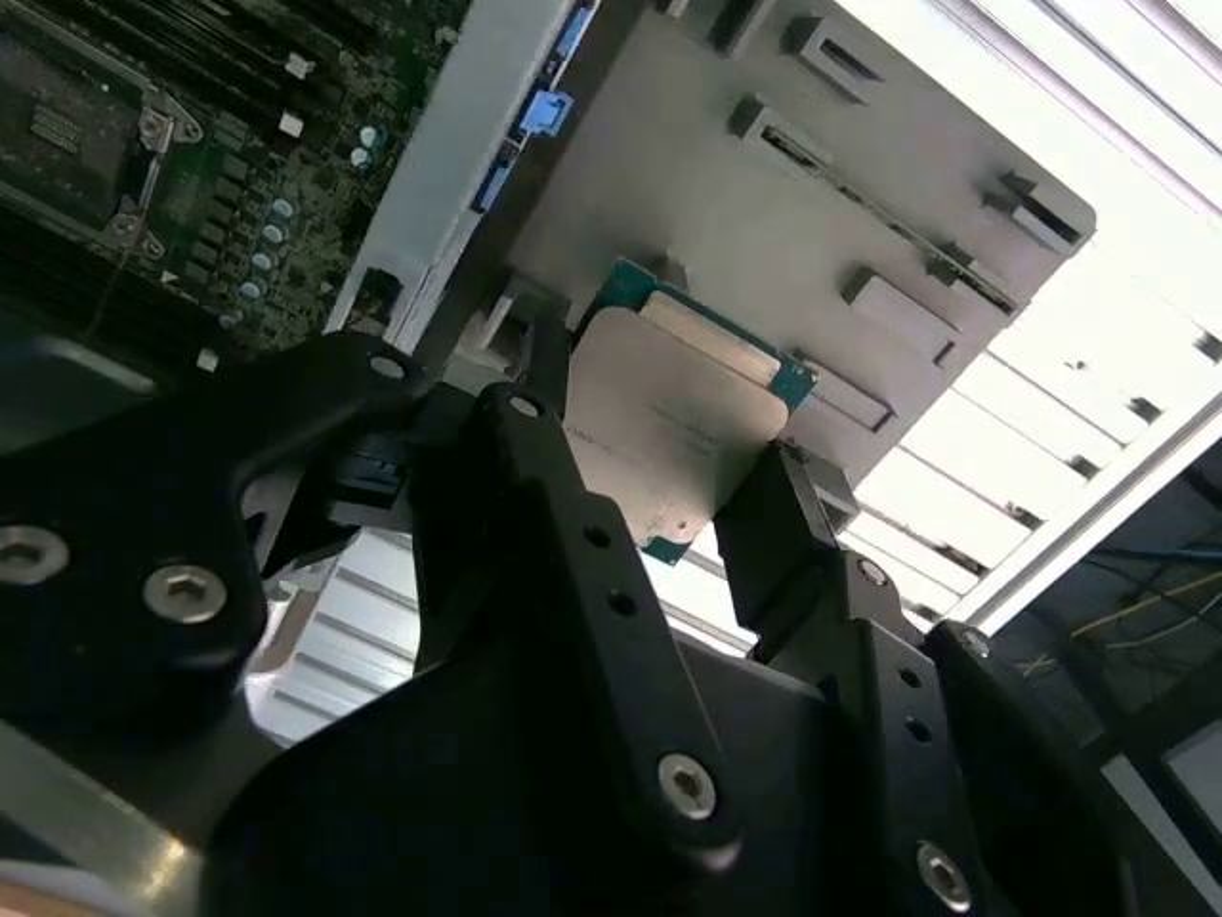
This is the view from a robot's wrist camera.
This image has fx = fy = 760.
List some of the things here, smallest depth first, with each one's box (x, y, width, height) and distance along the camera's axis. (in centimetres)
1. metal server chassis: [0, 327, 1130, 590], 6.8 cm
2. green circuit board: [0, 0, 470, 355], 30.7 cm

